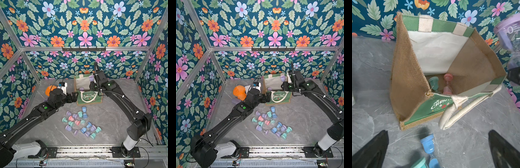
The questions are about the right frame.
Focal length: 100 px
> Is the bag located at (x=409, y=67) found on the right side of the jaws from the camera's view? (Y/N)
N
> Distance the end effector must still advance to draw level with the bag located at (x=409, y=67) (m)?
Around 0.098 m
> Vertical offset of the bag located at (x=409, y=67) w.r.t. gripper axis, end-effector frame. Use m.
Up 0.024 m
